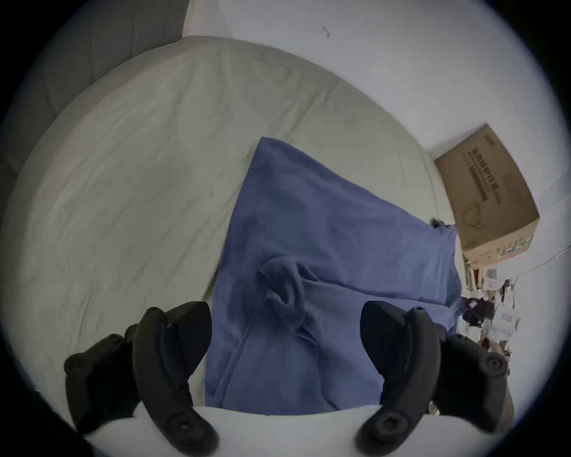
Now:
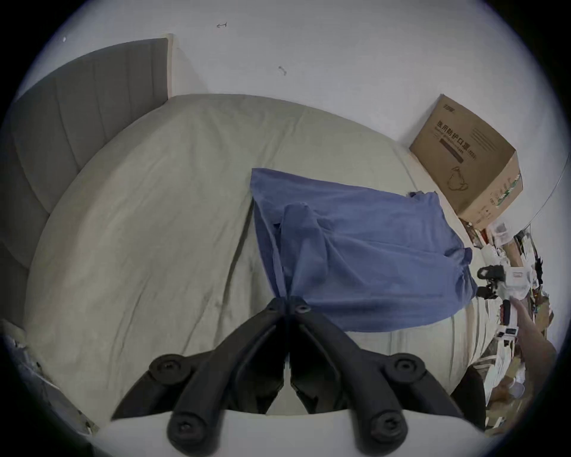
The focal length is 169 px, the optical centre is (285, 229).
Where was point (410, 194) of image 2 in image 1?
[433, 222]
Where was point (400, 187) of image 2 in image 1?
[426, 213]
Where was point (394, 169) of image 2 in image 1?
[422, 185]
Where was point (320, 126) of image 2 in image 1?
[355, 106]
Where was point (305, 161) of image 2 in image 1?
[334, 148]
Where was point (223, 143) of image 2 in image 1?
[226, 95]
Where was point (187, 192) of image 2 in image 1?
[150, 166]
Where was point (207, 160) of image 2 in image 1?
[194, 116]
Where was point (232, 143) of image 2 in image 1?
[239, 98]
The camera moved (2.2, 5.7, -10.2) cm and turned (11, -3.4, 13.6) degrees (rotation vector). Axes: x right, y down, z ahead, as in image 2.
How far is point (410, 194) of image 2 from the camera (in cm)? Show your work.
In image 1: (433, 222)
Lens distortion: too large to triangulate
Depth: about 43.0 cm
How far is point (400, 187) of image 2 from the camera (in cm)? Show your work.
In image 1: (426, 213)
Lens distortion: too large to triangulate
Depth: about 44.5 cm
